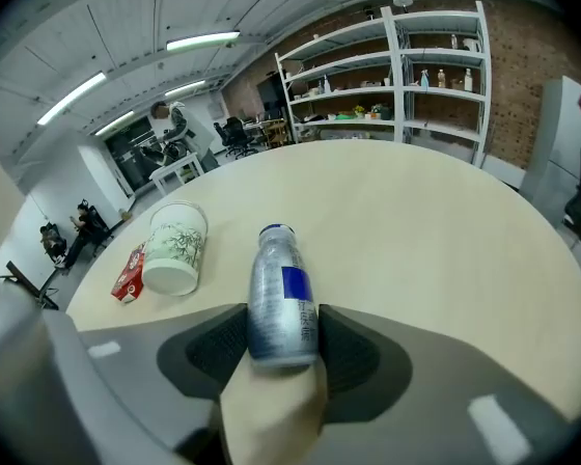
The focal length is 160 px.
Need the closer of the white paper cup at (176, 247) and the silver bottle at (282, 303) to the camera.
=> The silver bottle
How far do you reckon the spot at (365, 245) is from the white paper cup at (176, 247)?
=> 18.8 cm
Am I right that the spot at (177, 149) is closer to the camera than the spot at (191, 240), or not? Return a boolean.
=> False
How far is the spot at (288, 340) from me, looking through this camera?
=> 7.9 cm
From the camera, how far is the spot at (365, 245)?
=> 14.7 cm
